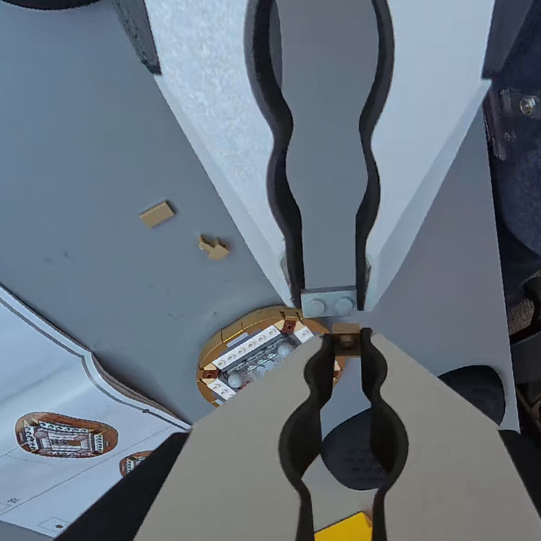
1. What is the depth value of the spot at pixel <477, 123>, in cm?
28.6 centimeters
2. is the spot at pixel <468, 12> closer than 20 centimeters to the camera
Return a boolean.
True
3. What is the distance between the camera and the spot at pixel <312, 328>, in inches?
12.9 inches
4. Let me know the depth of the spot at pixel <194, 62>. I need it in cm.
11.4 centimeters
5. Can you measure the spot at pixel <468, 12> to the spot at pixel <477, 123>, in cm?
20.4 centimeters
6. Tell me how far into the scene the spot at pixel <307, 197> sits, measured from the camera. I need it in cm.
29.5 centimeters
